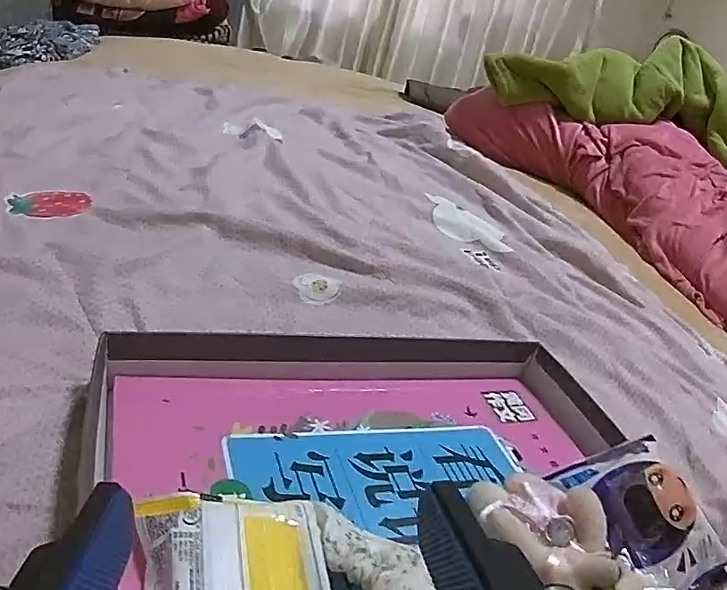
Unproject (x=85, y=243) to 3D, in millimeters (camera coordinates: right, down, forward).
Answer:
(-208, -43, 377)

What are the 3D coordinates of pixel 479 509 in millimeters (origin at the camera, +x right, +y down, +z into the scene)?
(59, 101, 247)

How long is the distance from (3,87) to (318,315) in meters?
0.62

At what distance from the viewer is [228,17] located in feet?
7.70

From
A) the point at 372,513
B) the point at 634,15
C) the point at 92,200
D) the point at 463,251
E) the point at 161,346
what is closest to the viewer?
the point at 372,513

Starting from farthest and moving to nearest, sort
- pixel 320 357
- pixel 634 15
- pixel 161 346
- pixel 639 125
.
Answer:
pixel 634 15 → pixel 639 125 → pixel 320 357 → pixel 161 346

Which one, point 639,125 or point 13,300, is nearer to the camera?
point 13,300

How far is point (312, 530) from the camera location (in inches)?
8.02

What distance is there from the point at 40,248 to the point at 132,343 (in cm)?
14.6

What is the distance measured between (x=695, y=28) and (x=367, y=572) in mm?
3588

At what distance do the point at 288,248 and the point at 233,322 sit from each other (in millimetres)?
111

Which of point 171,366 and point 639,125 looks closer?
point 171,366

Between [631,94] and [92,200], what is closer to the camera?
[92,200]

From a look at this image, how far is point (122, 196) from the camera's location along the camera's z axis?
45.4 cm

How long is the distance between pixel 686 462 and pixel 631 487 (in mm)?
151

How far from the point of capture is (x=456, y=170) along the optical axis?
0.81 meters

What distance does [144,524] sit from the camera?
0.633 ft

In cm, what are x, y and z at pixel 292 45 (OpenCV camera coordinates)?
(-32.0, -126.9, 256.3)

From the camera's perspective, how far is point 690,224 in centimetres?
81.3

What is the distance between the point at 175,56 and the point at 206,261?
1.06 m

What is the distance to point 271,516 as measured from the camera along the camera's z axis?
203 millimetres

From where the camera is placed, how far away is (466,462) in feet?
0.98

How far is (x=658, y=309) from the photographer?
0.61 m
